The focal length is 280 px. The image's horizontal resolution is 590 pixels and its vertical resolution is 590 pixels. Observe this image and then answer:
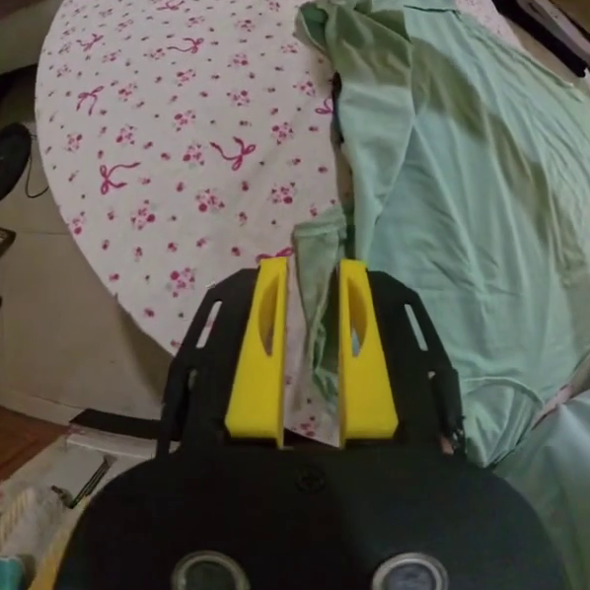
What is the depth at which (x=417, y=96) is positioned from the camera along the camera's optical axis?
22.6 cm

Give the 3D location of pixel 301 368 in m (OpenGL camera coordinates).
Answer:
(0.004, -0.055, -0.203)

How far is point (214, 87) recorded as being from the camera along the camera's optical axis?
19.5 centimetres

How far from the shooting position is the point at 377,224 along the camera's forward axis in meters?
0.216

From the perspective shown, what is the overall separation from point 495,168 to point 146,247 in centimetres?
36.2

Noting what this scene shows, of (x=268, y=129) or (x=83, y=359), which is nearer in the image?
(x=268, y=129)

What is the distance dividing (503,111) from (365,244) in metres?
0.309

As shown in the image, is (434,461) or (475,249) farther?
(475,249)

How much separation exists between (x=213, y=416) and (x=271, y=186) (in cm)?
17.7

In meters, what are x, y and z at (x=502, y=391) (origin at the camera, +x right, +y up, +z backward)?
(0.222, -0.112, -0.241)

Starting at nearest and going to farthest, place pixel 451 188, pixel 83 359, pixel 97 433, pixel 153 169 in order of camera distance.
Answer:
pixel 153 169 → pixel 451 188 → pixel 97 433 → pixel 83 359

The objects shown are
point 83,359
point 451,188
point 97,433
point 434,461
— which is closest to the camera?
point 434,461

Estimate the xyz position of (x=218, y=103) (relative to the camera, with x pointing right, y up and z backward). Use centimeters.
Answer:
(-6.9, 16.1, -19.6)

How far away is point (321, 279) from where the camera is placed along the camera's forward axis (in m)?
0.205

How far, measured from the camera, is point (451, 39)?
0.243 metres

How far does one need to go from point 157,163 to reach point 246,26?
0.598ft

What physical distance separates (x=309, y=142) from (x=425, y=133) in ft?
0.413

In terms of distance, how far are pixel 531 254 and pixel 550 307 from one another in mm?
79

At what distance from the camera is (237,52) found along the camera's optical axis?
198 millimetres

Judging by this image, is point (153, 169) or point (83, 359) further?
point (83, 359)

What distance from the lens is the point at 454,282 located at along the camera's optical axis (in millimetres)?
229

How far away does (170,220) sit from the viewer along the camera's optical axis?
0.190 m

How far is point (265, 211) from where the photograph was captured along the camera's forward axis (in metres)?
0.202
